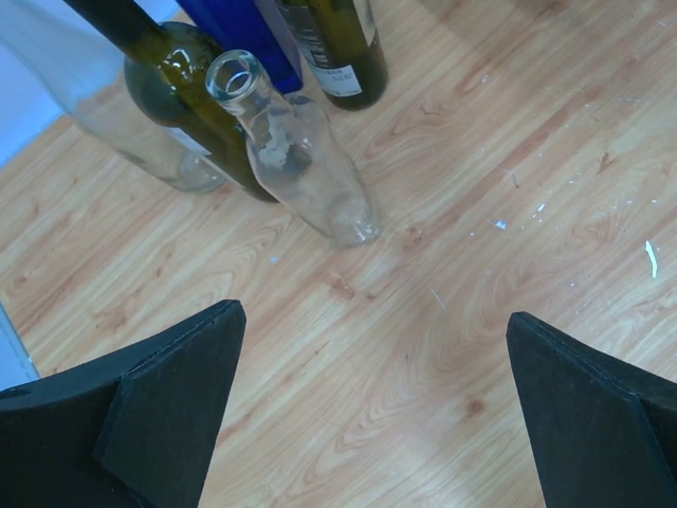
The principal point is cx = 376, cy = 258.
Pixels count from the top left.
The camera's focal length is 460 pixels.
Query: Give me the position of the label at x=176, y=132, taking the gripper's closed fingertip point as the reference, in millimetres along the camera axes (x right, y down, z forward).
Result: (-147, -111, 187)
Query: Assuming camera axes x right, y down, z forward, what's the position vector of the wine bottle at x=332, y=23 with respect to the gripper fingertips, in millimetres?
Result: (-35, -209, 220)
